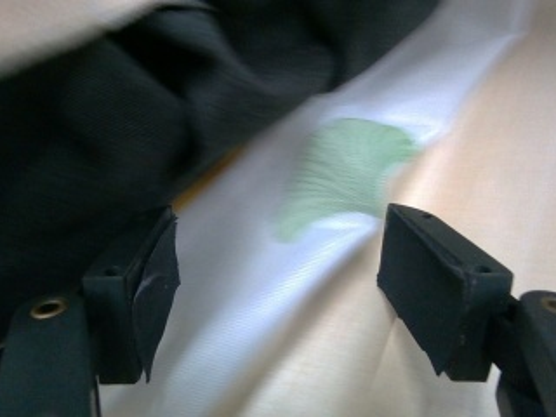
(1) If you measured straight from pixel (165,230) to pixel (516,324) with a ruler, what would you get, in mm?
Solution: 71 mm
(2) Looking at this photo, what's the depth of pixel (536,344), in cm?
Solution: 6.2 cm
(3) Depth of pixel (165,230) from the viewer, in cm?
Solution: 8.6 cm
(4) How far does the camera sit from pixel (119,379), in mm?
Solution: 71 mm
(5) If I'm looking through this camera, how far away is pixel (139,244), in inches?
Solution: 3.0 in
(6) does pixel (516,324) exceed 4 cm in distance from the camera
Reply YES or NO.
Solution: YES
